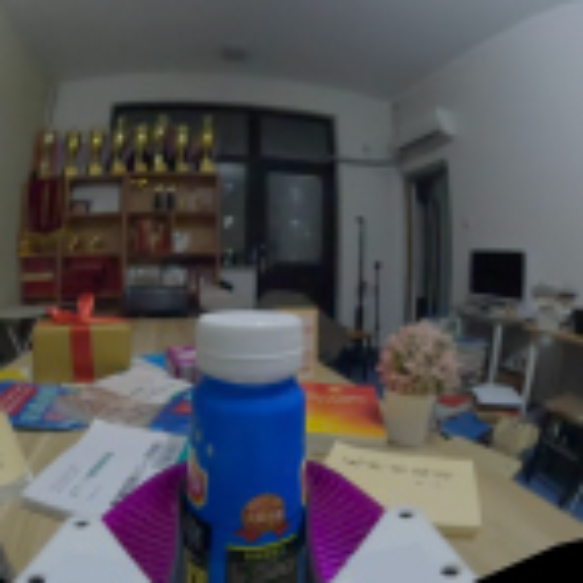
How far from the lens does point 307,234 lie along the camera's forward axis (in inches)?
147.27

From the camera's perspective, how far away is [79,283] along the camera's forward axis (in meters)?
2.748

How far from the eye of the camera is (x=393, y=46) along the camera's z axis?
2575 millimetres

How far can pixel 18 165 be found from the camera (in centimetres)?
224.0

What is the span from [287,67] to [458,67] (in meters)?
1.729

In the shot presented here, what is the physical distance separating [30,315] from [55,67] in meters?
2.465

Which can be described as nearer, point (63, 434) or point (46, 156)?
point (63, 434)

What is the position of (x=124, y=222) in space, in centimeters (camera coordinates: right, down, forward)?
(-137.8, -61.0, 272.2)

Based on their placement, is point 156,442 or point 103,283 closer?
point 156,442

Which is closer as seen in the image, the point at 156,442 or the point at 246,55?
the point at 156,442

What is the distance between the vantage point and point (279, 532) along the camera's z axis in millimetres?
92

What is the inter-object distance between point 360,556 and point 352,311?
392.0 cm

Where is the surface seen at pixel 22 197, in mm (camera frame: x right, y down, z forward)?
(-2344, -917, 2427)

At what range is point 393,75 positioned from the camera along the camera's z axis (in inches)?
123.90

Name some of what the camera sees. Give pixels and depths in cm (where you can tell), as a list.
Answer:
- white cap (250, 348): 9.3 cm
- red ribbon (83, 344): 59.1 cm
- wooden table (527, 511)
- blue bottle (246, 483): 9.0 cm
- monitor (499, 279): 235.1 cm
- pot (409, 417): 44.4 cm

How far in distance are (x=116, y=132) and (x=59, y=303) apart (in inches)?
66.78

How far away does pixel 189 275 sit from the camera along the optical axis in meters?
3.154

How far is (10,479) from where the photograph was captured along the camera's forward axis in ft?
0.776
